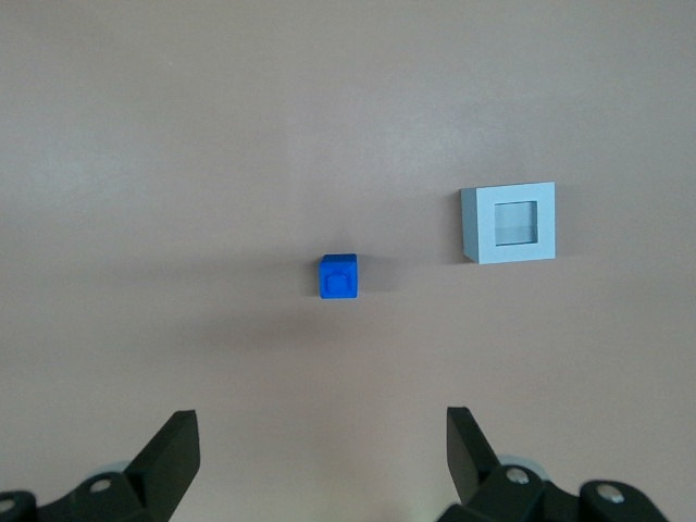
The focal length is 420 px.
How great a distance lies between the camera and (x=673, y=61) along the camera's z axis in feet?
1.742

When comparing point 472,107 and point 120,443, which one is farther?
point 120,443

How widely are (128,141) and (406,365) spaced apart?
0.494m

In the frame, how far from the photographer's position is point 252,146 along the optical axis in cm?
56.1

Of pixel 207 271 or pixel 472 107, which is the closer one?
pixel 472 107

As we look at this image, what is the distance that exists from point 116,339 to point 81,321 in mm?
58

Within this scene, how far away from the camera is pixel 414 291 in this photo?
587 mm

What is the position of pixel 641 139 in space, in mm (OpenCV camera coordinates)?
(380, -161, 547)

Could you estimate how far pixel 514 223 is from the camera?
1.654ft

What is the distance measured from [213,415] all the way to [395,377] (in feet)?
0.911

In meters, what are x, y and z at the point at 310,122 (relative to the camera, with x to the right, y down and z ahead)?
(-0.056, -0.185, 0.555)

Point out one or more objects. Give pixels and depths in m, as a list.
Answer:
- bare worktop (216,162): 0.566 m

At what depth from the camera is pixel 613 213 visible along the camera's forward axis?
1.845 feet

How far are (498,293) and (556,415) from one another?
0.684ft

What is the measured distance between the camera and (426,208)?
1.865 ft

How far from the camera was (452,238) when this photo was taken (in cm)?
57.4

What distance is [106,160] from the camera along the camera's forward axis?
0.569 meters

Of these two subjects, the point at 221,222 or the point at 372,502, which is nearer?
the point at 221,222
